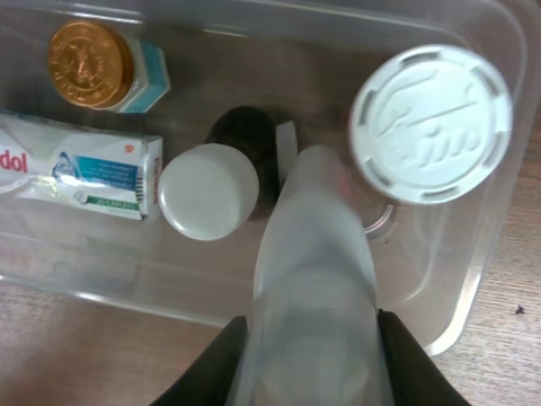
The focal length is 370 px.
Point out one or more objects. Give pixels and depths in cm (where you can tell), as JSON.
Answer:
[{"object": "gold-capped bottle", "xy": [91, 53], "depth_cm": 17.6}, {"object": "large white lid", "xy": [429, 107], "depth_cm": 7.6}, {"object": "pale tube", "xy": [312, 259], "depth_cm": 9.0}, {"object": "white Panadol box", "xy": [53, 169], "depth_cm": 21.6}, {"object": "dark bottle", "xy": [247, 129]}]

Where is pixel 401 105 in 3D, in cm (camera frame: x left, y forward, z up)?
(-2.9, 7.7, 2.1)

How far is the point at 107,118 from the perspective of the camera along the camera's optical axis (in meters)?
0.24

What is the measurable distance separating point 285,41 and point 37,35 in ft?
0.51

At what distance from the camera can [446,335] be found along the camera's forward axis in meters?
0.24

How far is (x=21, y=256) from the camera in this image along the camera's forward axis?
0.28m

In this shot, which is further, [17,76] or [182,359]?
[182,359]

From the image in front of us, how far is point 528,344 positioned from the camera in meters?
0.23

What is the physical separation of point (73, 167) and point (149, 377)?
173 millimetres

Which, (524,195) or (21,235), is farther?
(21,235)

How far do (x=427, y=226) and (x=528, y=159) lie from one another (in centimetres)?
6.8

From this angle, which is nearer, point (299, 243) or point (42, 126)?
point (299, 243)

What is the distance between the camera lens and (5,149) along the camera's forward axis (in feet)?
0.72

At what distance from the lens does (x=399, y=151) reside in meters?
0.08

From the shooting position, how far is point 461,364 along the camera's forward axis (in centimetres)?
24.0

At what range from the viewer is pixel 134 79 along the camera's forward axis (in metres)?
0.19

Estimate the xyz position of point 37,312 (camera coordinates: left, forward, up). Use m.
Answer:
(0.178, 0.293, -0.084)

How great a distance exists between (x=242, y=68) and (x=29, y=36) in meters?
0.14
